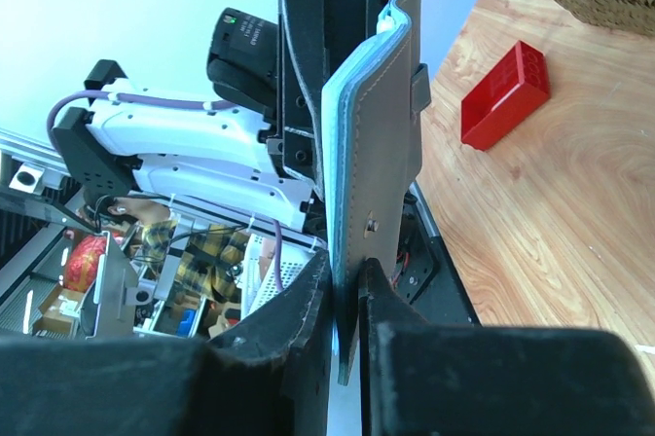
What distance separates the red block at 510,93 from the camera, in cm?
It's 39.5 cm away.
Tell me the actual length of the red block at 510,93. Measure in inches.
It's about 4.4 in long.
